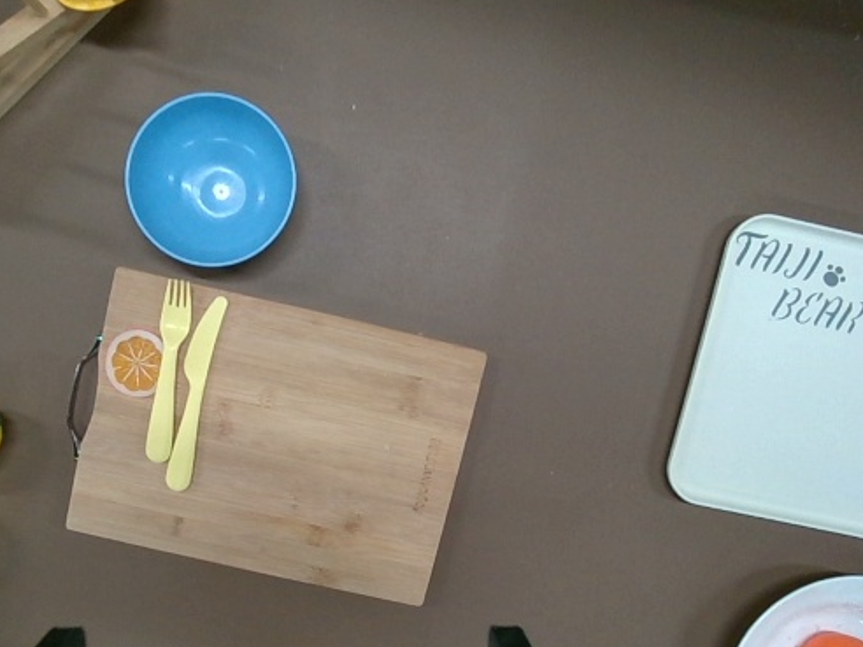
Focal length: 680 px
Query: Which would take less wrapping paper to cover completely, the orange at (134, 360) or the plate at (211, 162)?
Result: The orange.
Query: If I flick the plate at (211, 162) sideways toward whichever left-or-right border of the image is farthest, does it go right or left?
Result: Right.
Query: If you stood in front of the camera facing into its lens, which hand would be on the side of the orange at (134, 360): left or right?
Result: Right.
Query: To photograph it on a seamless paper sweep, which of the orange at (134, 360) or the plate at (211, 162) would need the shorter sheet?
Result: The orange.
